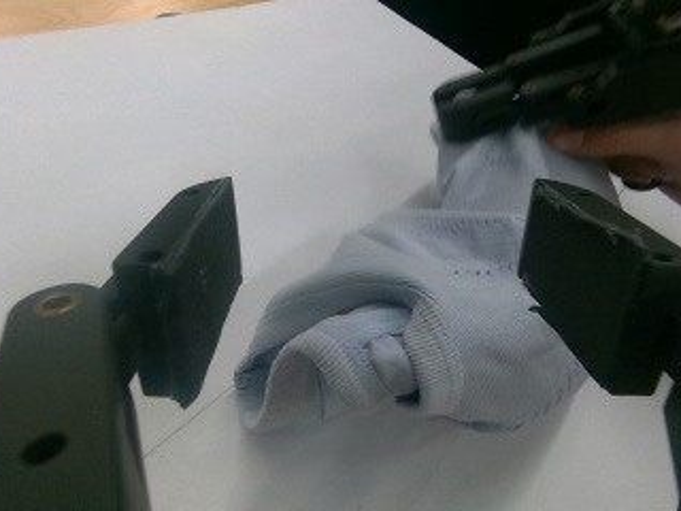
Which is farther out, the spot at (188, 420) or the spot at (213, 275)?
spot at (188, 420)
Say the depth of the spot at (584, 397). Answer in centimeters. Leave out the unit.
27.1
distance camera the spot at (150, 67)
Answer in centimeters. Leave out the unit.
35.3
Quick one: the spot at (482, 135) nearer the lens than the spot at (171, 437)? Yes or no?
No.
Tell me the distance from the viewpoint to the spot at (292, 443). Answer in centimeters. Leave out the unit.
20.5
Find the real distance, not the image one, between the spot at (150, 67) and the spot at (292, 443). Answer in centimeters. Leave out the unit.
29.7
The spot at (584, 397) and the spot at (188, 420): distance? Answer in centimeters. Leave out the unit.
22.3
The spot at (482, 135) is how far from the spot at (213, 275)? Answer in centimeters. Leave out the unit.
18.9
